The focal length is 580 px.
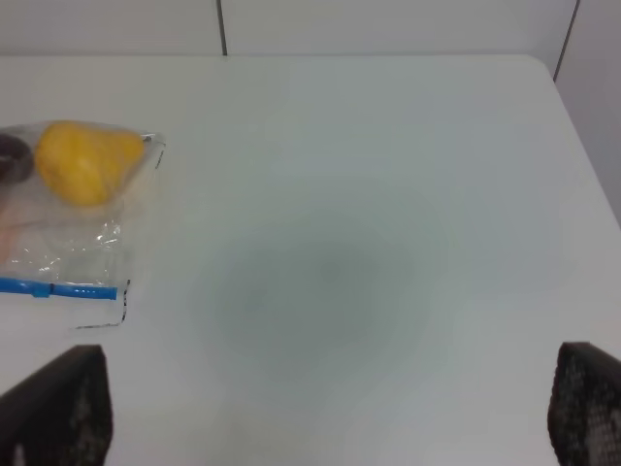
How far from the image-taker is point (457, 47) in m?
0.70

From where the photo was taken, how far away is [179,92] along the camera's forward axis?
66.4 centimetres

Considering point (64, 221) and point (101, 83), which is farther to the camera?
point (101, 83)

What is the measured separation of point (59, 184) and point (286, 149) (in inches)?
8.44

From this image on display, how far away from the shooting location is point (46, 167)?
1.649 feet

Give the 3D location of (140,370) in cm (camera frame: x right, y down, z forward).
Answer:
(-12.2, 9.7, 42.7)

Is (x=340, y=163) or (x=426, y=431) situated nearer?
(x=426, y=431)

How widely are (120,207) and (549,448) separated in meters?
0.39

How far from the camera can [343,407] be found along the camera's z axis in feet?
1.32

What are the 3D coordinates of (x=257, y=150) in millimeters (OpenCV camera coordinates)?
(-51, -87, 591)

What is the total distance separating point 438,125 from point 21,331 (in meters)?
0.43

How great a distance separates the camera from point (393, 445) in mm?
383

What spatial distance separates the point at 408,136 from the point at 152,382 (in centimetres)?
34.7

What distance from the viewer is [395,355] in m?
0.43

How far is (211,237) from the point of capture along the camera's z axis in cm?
51.3

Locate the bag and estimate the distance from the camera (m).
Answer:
(69,213), 0.524 m

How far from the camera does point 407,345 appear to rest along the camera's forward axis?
433 mm

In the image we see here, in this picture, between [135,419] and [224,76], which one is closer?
[135,419]
